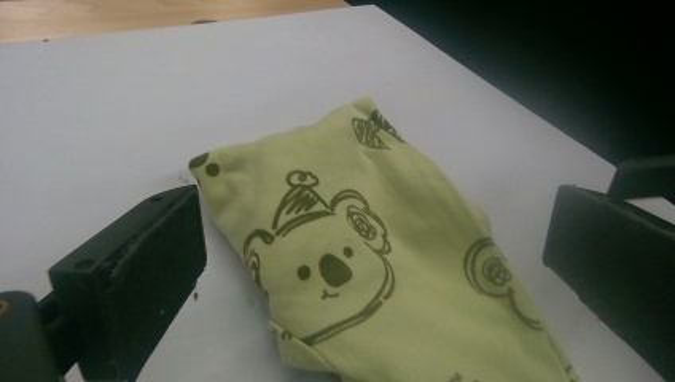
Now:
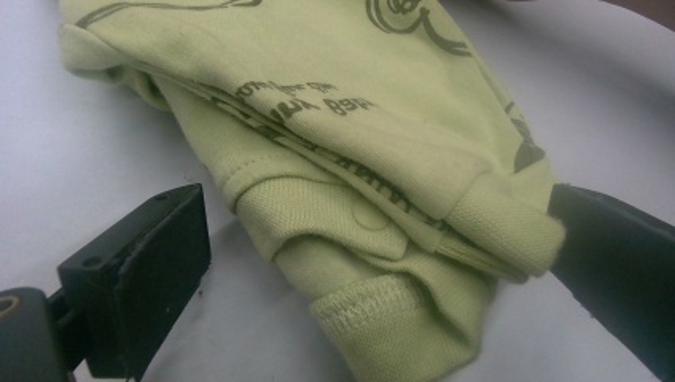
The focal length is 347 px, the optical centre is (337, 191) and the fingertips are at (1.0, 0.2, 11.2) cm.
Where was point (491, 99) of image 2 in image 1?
[556, 363]
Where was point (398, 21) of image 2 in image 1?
[490, 287]
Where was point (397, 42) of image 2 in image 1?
[487, 305]
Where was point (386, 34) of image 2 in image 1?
[478, 294]
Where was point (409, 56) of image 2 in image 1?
[497, 322]
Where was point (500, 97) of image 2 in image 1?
[562, 361]
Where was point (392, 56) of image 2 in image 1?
[484, 320]
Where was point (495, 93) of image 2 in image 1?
[559, 358]
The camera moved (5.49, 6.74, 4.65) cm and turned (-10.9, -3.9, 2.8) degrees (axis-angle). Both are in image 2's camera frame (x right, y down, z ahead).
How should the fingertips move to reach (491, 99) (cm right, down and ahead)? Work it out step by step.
Match in image 1: (556, 363)
Lens distortion: small
Corrected for the turn = (556, 363) rotated by (10.9, 3.9, -2.8) degrees = (580, 282)
Parallax in y = 282 - 99 = 183 px
Pixels from centre = 282 - 191 = 91 px
Depth = (focal length * move down - pixels from centre * move ahead) / parallax = (347 * 6.74 - 91 * 4.65) / 183 = (2338.78 - 423.15) / 183 = 1915.63 / 183 = 10.5 cm
Right of the camera = (x - centre x) * depth / focal length = (491 - 337) * 10.5 / 347 = 4.7 cm
Down from the camera = (y - centre y) * depth / focal length = (99 - 191) * 10.5 / 347 = -2.8 cm
Offset = (right, down, depth) - fingertips = (4.7, -2.8, 10.5) - (1.0, 0.2, 11.2) = (3.7, -3.0, -0.7) cm
Is that point where the fingertips would close? no
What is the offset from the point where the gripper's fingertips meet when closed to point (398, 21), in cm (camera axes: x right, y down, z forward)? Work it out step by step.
Match in image 1: (490, 287)
Lens distortion: small
Corrected for the turn = (490, 287) rotated by (10.9, 3.9, -2.8) degrees = (517, 213)
Parallax in y = 213 - 21 = 192 px
Pixels from centre = 213 - 191 = 22 px
Depth = (focal length * move down - pixels from centre * move ahead) / parallax = (347 * 6.74 - 22 * 4.65) / 192 = (2338.78 - 102.3) / 192 = 2236.48 / 192 = 11.6 cm
Right of the camera = (x - centre x) * depth / focal length = (398 - 337) * 11.6 / 347 = 2.0 cm
Down from the camera = (y - centre y) * depth / focal length = (21 - 191) * 11.6 / 347 = -5.7 cm
Offset = (right, down, depth) - fingertips = (2.0, -5.7, 11.6) - (1.0, 0.2, 11.2) = (1.0, -5.9, 0.4) cm
Is that point where the fingertips would close? no
